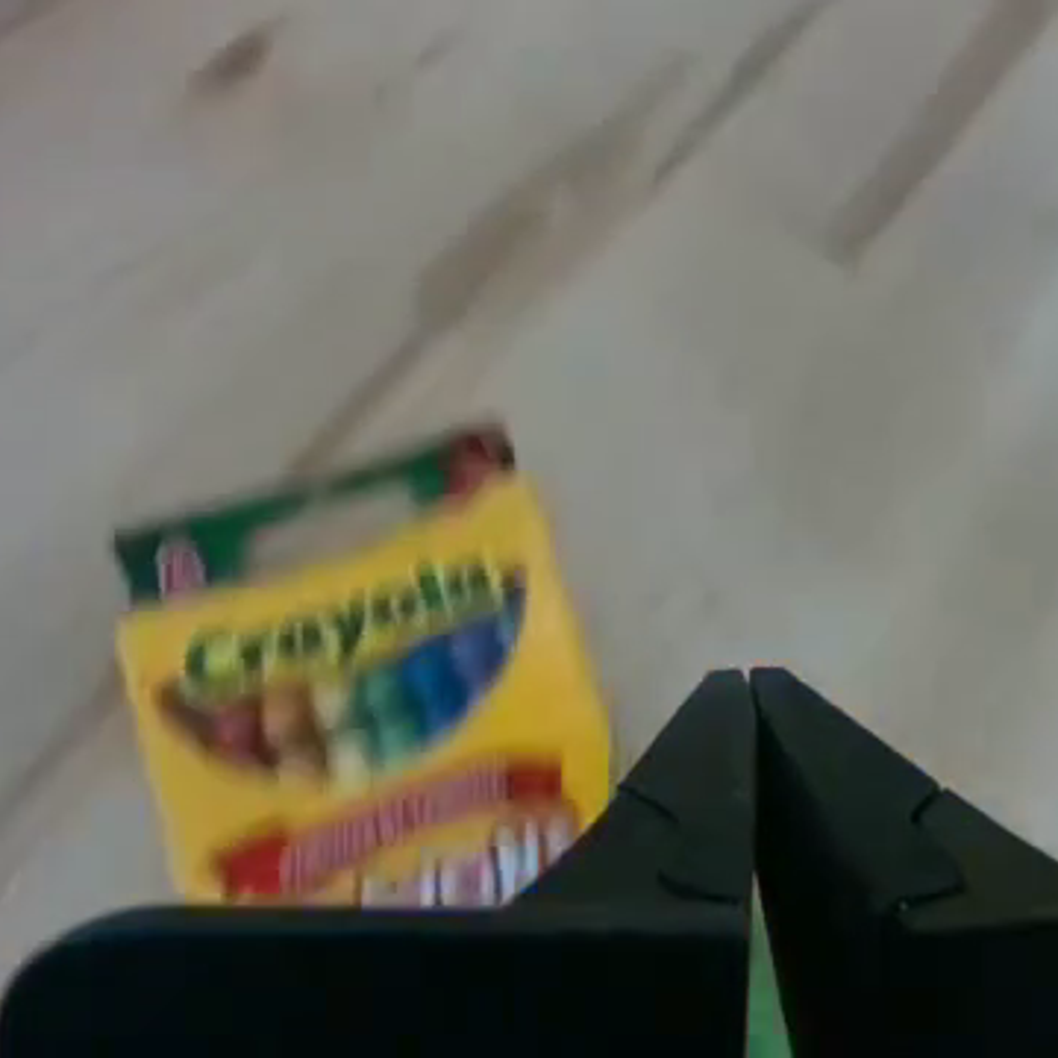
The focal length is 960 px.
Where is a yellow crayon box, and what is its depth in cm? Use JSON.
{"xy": [365, 692], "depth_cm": 14.5}
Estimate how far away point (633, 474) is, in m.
0.177
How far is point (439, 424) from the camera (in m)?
0.175
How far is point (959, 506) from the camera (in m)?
0.184
